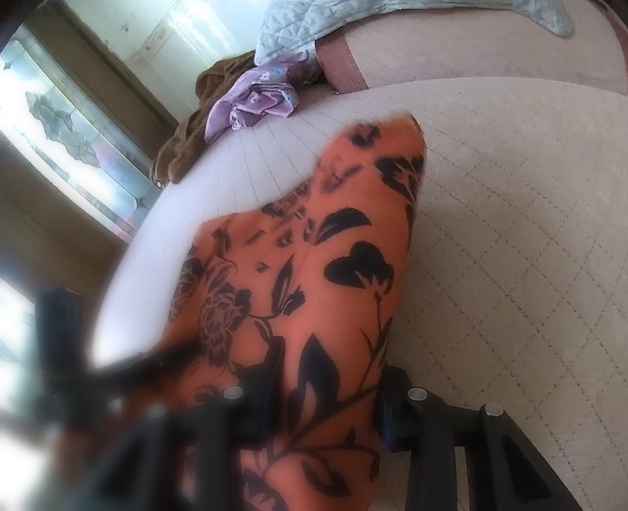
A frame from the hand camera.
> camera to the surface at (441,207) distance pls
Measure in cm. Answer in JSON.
{"answer_cm": 20.9}
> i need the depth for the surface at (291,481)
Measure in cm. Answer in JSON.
{"answer_cm": 6.1}
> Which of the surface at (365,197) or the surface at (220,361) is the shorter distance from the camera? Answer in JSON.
{"answer": "surface at (365,197)"}
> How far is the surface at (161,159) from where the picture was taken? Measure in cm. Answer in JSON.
{"answer_cm": 66.6}
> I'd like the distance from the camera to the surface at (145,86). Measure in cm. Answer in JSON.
{"answer_cm": 82.2}
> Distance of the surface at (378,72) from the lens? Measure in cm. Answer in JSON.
{"answer_cm": 42.8}
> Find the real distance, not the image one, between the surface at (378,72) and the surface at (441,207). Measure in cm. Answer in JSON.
{"answer_cm": 39.9}
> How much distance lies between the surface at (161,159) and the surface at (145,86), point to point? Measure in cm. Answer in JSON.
{"answer_cm": 59.0}
